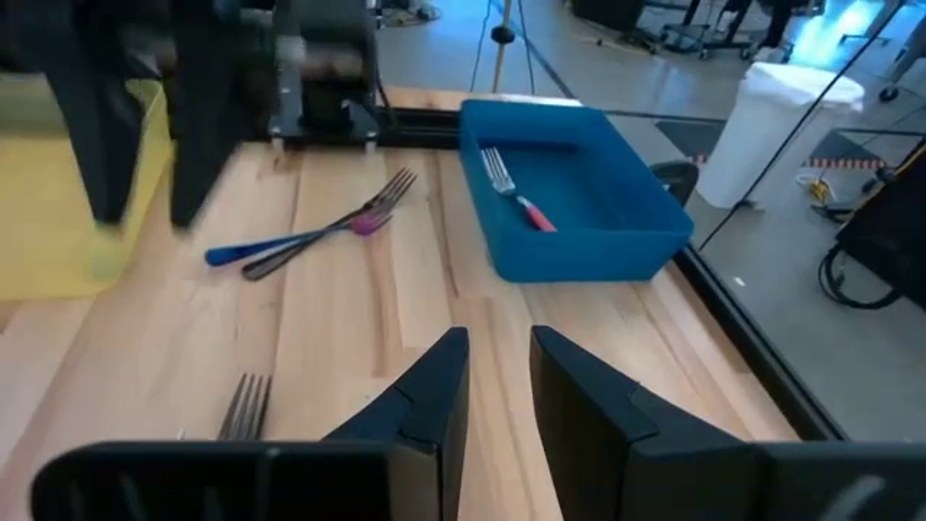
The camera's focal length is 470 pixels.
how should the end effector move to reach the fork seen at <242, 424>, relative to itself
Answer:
Left: 150 millimeters, then down: 145 millimeters, then forward: 147 millimeters
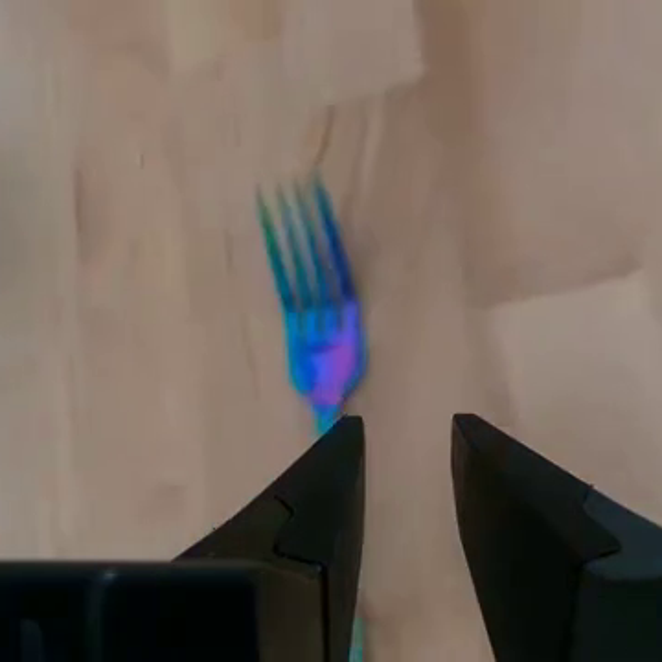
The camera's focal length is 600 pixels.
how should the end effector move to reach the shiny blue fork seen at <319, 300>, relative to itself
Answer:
Left: 23 millimeters, then up: 2 millimeters, then forward: 80 millimeters
